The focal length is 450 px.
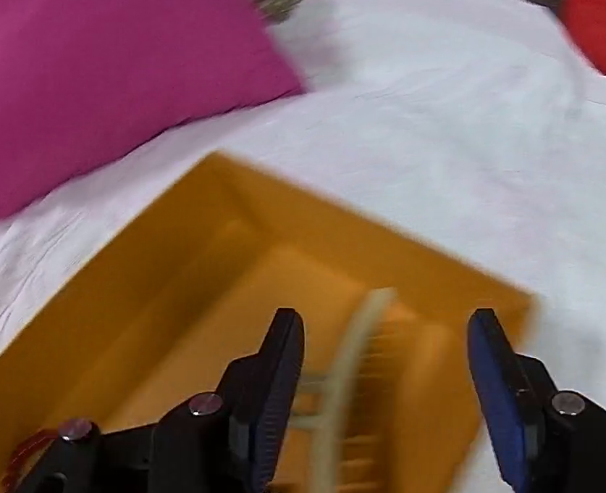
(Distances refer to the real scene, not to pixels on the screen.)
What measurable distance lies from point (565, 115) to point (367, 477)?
1.408ft

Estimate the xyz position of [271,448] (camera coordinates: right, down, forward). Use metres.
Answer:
(-0.007, 0.039, 0.080)

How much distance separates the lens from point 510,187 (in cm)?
32.3

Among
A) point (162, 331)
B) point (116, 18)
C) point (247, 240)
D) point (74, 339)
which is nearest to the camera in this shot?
point (74, 339)

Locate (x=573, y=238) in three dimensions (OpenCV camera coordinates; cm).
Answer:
(19.7, -0.3, 28.4)

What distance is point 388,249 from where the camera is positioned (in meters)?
0.215

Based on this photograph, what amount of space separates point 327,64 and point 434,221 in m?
0.314

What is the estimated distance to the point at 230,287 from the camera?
26.6 cm

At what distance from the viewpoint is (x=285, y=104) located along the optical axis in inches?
17.31

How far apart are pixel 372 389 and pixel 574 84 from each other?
469 millimetres

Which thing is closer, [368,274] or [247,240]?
[368,274]

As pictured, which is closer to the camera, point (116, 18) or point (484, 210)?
point (484, 210)

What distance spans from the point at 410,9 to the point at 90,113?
1.331ft

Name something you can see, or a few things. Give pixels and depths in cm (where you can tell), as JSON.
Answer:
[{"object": "cream hair clip", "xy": [343, 405], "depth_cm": 18.9}, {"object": "pink pillow", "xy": [79, 28], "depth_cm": 31.4}, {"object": "orange box", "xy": [129, 325], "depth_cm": 25.5}, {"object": "red bead bracelet", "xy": [21, 456]}]

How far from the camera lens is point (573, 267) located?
0.875 feet

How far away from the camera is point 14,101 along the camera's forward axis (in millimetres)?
295

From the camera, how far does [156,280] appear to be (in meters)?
0.263

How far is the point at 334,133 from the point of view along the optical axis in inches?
15.48
